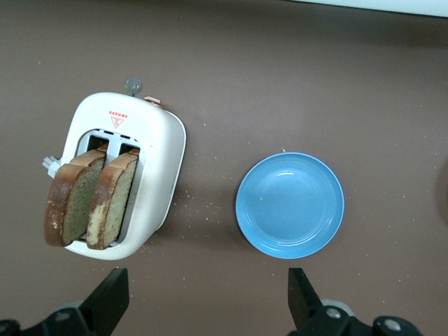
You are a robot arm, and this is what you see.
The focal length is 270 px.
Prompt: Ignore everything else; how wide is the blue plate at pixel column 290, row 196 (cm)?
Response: 19.7 cm

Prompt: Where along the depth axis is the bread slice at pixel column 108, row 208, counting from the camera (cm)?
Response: Its depth is about 27.7 cm.

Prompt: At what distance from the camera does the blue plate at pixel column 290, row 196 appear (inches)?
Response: 20.0 in or so.

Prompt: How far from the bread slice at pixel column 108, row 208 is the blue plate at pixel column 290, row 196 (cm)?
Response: 33.4 cm

